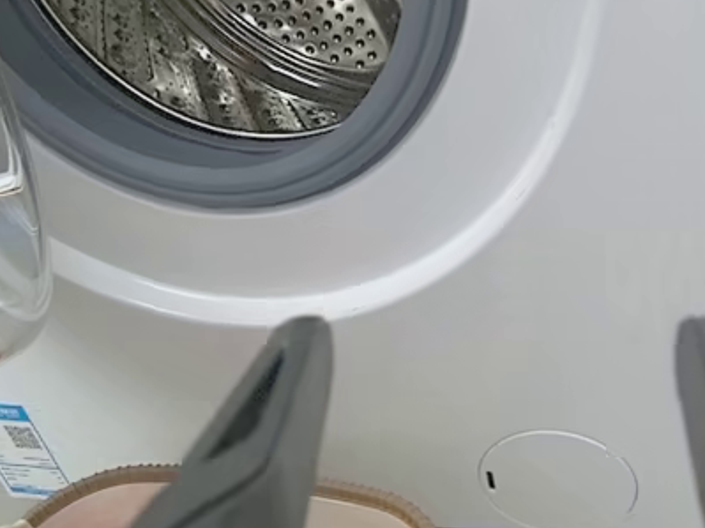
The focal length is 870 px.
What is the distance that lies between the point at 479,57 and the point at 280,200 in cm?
16.3

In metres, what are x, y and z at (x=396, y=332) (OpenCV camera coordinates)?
(0.029, 0.045, 0.573)

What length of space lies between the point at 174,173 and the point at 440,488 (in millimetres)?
293

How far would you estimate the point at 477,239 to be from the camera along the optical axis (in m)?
0.517

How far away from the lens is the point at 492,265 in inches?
20.50

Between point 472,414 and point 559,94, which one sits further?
point 472,414

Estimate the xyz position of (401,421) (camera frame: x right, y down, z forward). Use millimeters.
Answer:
(35, 111, 618)

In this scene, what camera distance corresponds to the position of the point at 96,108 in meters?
0.618

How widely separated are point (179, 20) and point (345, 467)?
489mm

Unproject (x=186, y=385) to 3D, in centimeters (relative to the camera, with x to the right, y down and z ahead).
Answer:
(-12.0, 9.0, 66.5)

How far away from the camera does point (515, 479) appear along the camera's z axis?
62.1 centimetres

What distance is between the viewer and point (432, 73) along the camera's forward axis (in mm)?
485

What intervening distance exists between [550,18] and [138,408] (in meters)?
0.435

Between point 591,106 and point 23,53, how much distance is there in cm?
36.7

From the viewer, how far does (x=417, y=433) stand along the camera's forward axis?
623 millimetres

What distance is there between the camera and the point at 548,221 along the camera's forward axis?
0.491m

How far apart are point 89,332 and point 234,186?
17.6cm

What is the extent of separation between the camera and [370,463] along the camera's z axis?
656mm

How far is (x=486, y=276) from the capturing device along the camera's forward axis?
20.72 inches

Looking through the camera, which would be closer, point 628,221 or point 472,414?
point 628,221
